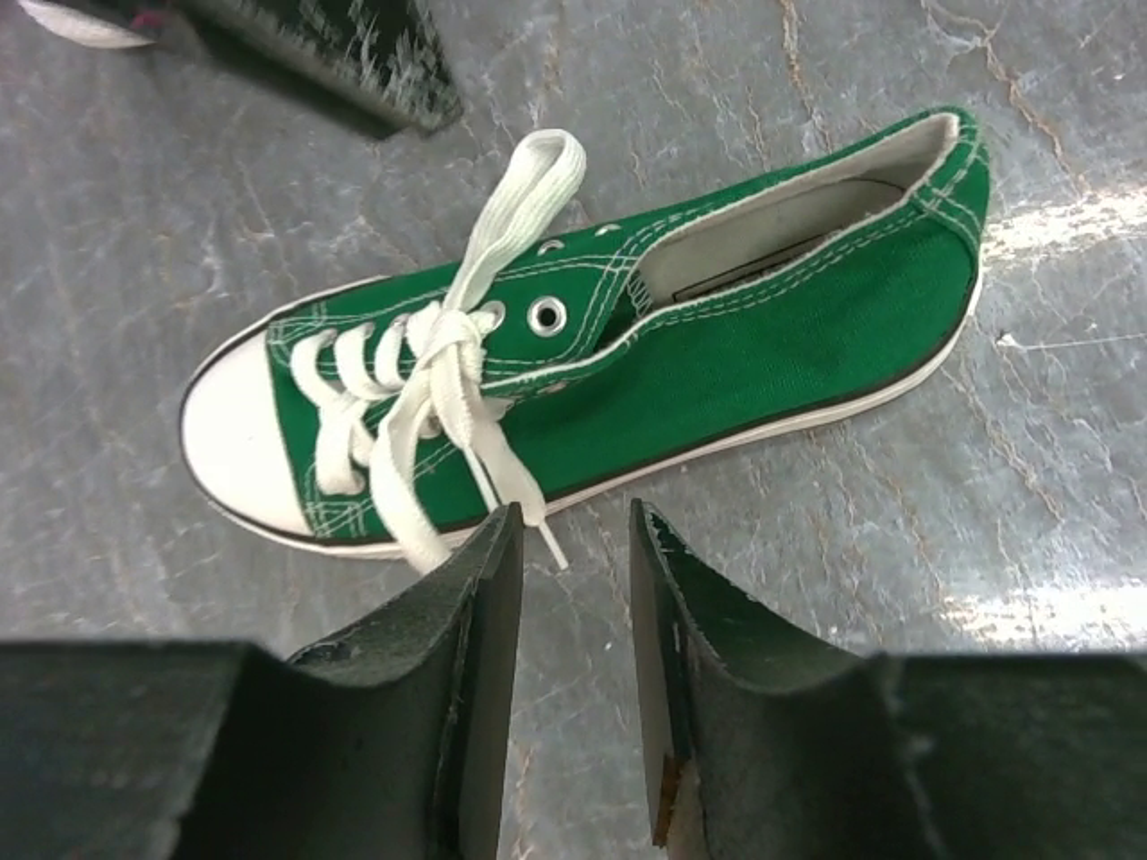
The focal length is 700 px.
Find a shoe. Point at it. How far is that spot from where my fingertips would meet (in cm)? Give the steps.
Where the fingertips would meet: at (575, 520), depth ≈ 14.9 cm
Shoe: at (540, 371), depth ≈ 16.3 cm
Forward = object depth - fingertip depth = 16.3 - 14.9 = 1.4 cm
Right of the fingertips ≈ -0.8 cm
Down from the fingertips ≈ -3.3 cm
Straight-line distance = sqrt(forward^2 + right^2 + down^2) = sqrt(1.4^2 + (-0.8)^2 + (-3.3)^2) = 3.7 cm
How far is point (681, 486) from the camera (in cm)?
22.2
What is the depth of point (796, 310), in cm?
16.5
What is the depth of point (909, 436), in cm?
20.0
